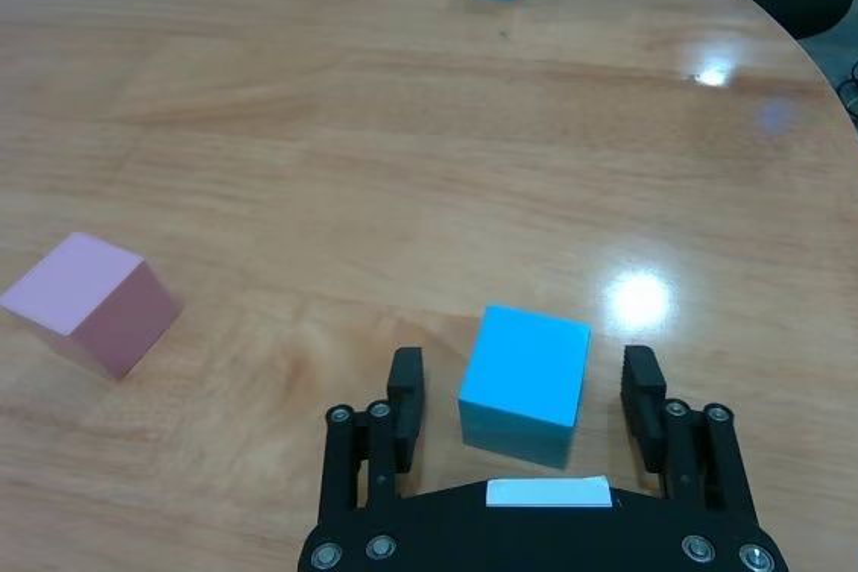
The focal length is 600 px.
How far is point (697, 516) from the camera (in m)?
0.100
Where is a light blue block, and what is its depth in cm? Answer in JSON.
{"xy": [521, 389], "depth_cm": 15.1}
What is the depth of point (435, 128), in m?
0.267
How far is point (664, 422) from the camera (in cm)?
14.8
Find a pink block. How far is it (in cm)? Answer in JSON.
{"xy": [99, 305], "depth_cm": 17.3}
